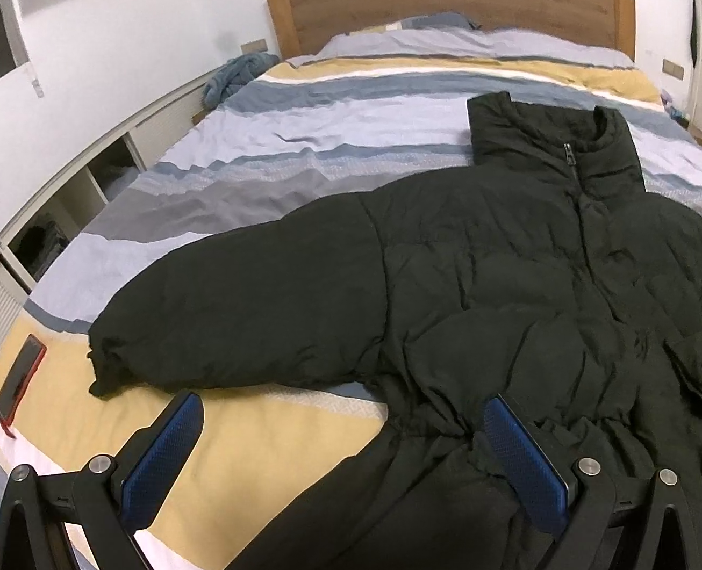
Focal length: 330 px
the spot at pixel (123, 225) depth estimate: 501 mm
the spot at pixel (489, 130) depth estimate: 410 mm
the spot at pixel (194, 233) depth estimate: 439 mm
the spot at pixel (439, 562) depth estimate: 116 mm
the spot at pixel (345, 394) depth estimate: 245 mm
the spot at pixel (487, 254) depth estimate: 278 mm
